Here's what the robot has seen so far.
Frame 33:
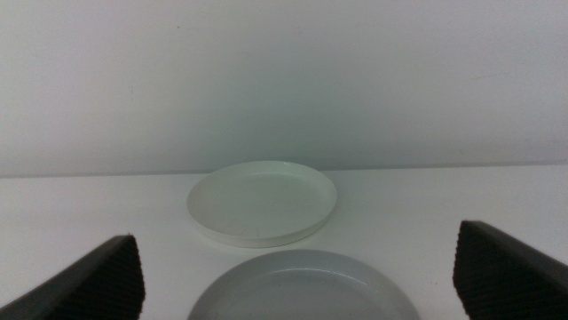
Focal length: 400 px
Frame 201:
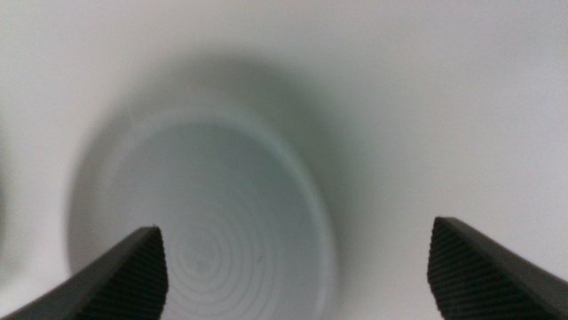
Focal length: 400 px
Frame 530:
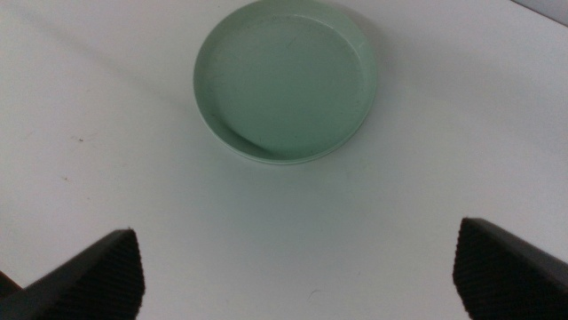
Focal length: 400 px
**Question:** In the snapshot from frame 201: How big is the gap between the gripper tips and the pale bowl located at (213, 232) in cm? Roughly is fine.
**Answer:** 12

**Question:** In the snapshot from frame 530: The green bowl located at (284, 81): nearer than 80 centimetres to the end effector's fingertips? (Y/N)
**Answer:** Y

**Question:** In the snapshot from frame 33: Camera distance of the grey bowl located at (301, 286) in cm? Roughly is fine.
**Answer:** 37

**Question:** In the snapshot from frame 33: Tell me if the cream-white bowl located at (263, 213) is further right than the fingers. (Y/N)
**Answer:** N

